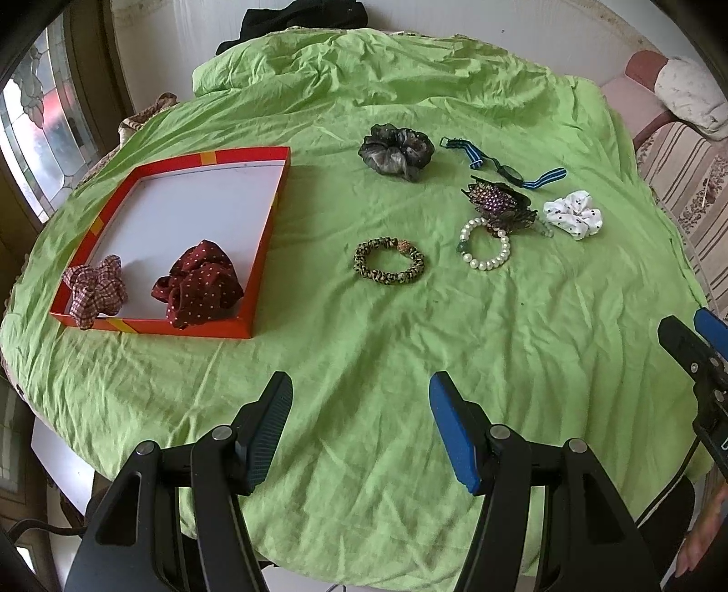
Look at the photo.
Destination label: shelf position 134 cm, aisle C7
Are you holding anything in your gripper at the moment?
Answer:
No, the gripper jaws are open and empty.
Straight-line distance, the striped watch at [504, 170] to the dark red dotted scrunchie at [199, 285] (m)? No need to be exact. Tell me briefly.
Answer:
Somewhere around 0.43 m.
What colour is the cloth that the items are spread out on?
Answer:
The cloth is light green.
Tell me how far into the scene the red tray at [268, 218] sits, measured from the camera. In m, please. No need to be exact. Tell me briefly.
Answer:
Depth: 0.24 m.
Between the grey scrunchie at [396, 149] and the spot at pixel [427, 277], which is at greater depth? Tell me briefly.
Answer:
The more distant is the grey scrunchie at [396, 149].
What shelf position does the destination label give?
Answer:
134 cm
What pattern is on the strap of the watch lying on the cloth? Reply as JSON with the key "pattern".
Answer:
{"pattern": "stripes"}
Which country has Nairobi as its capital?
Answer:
Kenya
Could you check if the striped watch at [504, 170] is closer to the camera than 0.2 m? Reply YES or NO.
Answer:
NO
